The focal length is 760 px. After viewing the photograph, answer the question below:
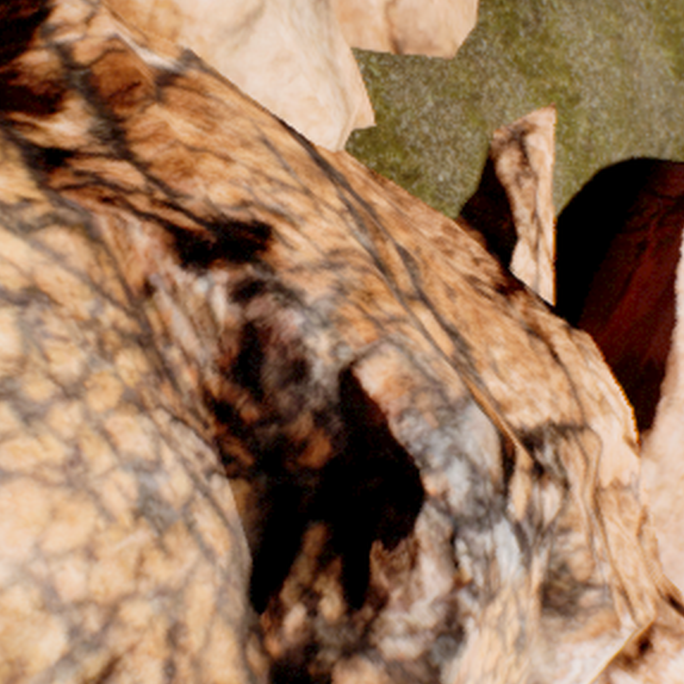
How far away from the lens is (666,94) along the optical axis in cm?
1081

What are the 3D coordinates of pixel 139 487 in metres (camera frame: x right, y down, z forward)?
(-0.89, 0.62, 3.39)

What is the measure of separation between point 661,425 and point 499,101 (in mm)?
4130

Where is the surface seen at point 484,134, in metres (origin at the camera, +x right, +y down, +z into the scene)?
(1.65, -2.42, 8.64)

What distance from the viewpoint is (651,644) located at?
5985mm

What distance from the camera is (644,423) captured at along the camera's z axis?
340 inches

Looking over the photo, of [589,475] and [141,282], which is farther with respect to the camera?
[589,475]

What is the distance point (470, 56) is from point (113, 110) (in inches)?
220

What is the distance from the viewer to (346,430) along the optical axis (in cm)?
395

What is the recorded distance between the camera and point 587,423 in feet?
20.5

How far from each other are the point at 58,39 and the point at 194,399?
2517 millimetres

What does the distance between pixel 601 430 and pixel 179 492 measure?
4.11 m

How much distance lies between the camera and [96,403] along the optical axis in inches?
135

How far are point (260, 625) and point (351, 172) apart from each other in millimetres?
4268

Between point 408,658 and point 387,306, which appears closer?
point 408,658

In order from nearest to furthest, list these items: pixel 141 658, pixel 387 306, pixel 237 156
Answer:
pixel 141 658
pixel 387 306
pixel 237 156

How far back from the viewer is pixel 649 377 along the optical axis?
341 inches

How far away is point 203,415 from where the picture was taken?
4.08 m

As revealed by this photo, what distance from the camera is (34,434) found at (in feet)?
10.0

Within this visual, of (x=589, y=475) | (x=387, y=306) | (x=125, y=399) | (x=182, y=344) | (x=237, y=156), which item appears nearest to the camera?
(x=125, y=399)

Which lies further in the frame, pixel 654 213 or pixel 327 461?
pixel 654 213

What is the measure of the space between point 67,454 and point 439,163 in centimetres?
610

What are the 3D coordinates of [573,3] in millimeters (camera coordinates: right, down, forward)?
(3044, -4480, 9735)
